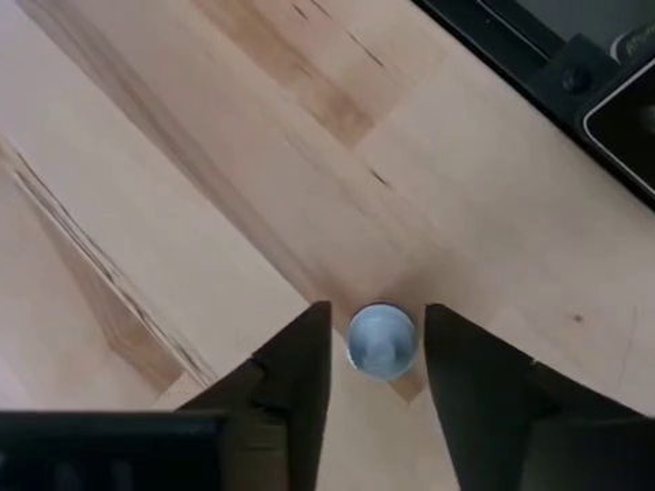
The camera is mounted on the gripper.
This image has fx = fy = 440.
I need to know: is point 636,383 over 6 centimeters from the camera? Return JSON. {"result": true}
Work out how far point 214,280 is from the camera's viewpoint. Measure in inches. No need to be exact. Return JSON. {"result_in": 6}
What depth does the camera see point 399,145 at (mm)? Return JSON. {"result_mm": 141}
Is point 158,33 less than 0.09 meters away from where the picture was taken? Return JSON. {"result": false}
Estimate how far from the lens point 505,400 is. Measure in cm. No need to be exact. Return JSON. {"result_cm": 7}
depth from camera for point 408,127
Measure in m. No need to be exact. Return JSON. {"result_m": 0.14}
